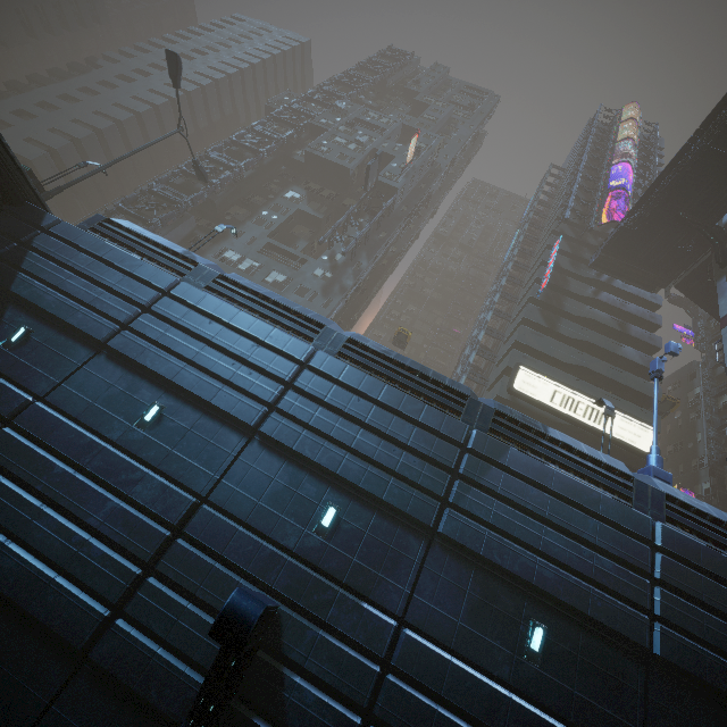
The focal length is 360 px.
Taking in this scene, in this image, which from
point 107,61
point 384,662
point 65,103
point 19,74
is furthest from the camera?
point 19,74

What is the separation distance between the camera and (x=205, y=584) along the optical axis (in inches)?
344

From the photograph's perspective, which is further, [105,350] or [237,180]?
[237,180]

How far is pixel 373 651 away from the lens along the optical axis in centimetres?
845

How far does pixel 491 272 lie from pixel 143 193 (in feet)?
204

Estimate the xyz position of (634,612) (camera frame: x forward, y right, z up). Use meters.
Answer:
(9.61, 7.16, -6.59)

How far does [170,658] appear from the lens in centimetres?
796

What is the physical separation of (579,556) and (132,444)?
1313cm

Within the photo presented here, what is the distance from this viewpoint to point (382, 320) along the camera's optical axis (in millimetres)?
66625

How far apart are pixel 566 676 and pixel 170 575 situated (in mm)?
9893

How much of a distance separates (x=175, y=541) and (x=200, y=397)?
4.09m

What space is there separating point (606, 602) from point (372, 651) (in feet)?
20.9

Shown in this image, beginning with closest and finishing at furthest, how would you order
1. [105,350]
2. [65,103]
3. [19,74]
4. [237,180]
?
[105,350] → [237,180] → [65,103] → [19,74]

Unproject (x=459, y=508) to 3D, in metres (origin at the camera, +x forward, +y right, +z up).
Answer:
(10.55, 2.79, -4.21)

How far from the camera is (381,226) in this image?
4047 centimetres

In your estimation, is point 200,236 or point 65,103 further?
point 65,103

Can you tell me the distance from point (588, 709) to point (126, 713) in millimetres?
10304

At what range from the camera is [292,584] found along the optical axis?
29.4 ft

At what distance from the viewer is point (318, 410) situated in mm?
11625

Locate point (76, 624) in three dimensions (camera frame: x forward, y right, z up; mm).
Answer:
(8039, -6343, -5766)

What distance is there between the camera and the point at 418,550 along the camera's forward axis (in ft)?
32.7

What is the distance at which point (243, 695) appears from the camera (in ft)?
25.5

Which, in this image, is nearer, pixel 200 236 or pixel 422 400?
pixel 422 400
